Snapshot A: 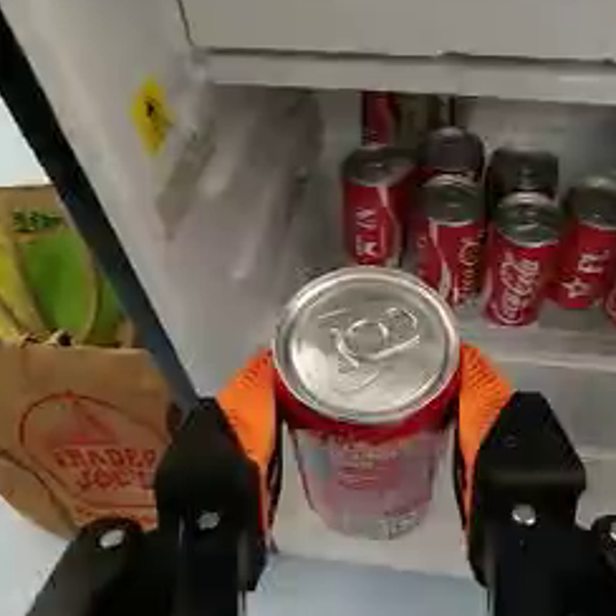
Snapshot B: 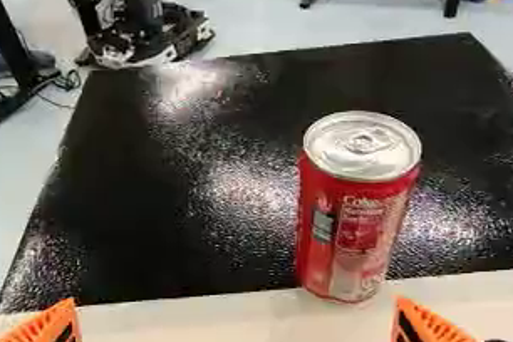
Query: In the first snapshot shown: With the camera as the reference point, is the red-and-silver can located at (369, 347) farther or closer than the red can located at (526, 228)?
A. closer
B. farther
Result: A.
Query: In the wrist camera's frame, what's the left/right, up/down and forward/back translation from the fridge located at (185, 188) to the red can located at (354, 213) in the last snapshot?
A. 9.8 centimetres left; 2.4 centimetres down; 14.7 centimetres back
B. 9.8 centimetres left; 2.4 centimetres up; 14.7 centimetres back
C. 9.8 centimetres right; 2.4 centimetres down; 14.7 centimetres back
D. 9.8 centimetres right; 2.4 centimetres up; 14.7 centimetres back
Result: C.
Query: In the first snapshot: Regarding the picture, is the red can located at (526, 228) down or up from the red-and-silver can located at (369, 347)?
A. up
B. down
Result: A.
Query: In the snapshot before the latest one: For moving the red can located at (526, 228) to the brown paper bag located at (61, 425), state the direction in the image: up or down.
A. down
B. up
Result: A.
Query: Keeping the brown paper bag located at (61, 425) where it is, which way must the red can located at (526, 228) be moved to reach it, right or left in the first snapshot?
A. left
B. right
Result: A.
